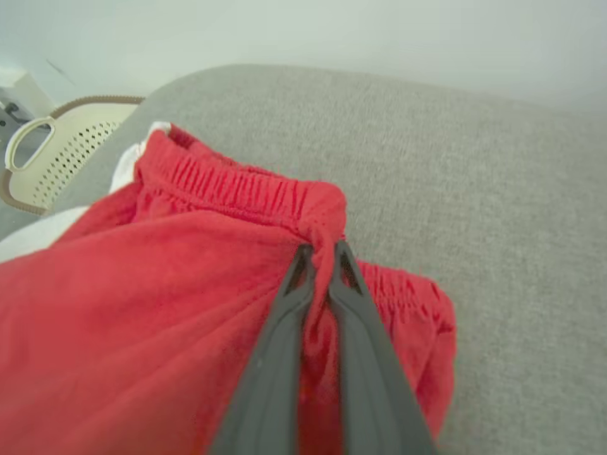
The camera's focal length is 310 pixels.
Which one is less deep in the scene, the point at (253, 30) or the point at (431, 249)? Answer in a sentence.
When the point at (253, 30) and the point at (431, 249) are compared by distance to the camera, the closer is the point at (431, 249).

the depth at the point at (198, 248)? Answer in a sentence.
The distance between the lens and the point at (198, 248) is 117 mm.

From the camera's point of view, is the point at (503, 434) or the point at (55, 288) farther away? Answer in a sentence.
Of the point at (55, 288) and the point at (503, 434), the one farther from the camera is the point at (55, 288).

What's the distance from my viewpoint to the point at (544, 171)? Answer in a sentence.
The distance from the camera to the point at (544, 171) is 121 mm.

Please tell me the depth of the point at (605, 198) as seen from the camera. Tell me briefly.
The point at (605, 198) sits 112 mm from the camera.

